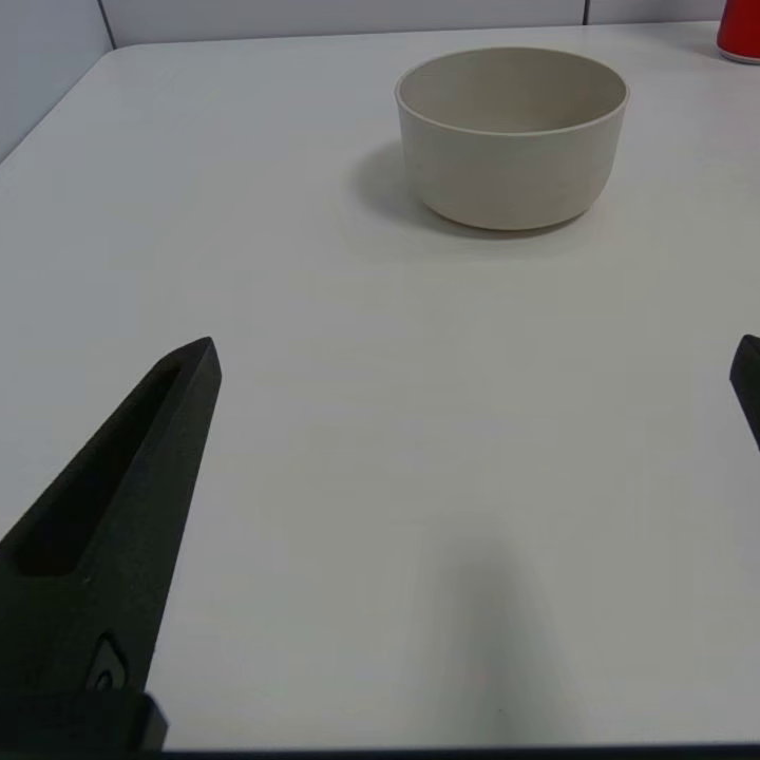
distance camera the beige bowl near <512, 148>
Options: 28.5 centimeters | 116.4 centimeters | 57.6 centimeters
28.5 centimeters
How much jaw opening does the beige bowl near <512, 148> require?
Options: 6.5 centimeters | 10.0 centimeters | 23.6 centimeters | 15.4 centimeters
10.0 centimeters
